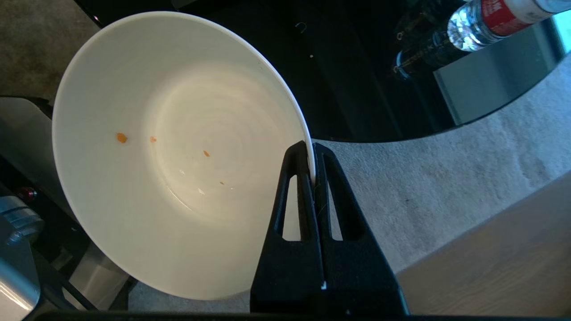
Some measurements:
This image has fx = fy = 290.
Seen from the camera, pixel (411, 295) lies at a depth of 87.9 centimetres.
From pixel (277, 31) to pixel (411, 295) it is 86.6 centimetres.
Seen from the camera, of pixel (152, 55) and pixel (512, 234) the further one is pixel (512, 234).
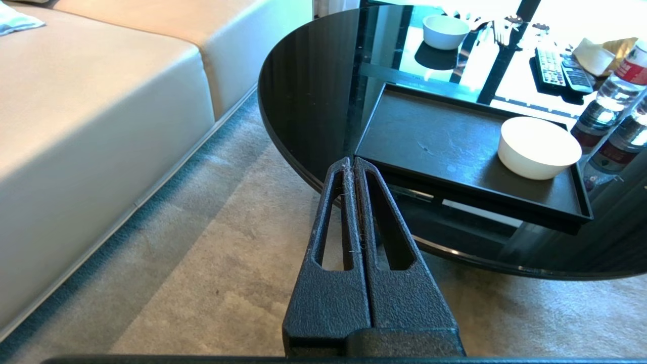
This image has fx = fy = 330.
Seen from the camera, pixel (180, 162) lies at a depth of 96.9 centimetres.
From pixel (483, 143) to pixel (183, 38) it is 81.7 centimetres.
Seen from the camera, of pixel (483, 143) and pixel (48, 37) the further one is pixel (48, 37).
